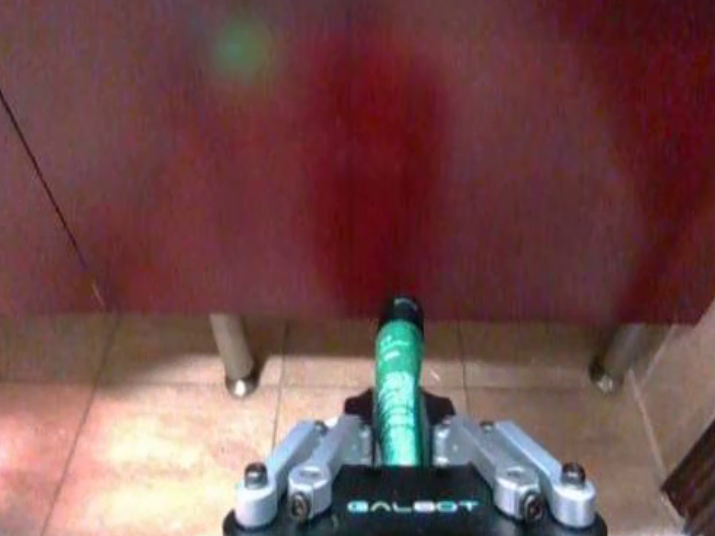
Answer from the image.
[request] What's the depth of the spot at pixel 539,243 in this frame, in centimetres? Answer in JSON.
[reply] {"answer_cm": 50.2}
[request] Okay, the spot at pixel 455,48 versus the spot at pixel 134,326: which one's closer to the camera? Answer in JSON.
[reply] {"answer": "spot at pixel 455,48"}
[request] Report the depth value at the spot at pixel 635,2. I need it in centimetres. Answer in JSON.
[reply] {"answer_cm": 35.7}
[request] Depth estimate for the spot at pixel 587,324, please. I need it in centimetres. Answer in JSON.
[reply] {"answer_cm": 57.6}
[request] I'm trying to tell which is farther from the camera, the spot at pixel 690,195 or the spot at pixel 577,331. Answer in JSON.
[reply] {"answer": "spot at pixel 577,331"}
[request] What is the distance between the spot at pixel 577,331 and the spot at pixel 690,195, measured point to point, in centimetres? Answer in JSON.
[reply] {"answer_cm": 34.3}
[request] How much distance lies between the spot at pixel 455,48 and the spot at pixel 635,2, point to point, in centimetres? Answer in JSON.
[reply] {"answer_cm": 14.1}
